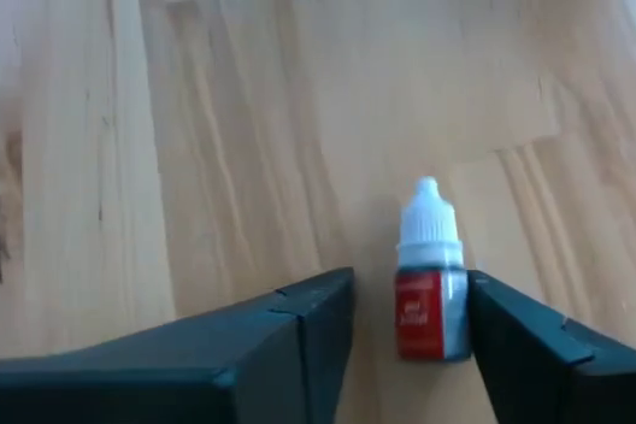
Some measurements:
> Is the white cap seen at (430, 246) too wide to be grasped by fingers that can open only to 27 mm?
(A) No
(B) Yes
A
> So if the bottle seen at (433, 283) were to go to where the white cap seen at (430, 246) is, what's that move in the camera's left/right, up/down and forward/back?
Left by 0 mm; up by 9 mm; forward by 4 mm.
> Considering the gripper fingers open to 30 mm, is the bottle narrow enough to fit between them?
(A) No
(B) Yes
B
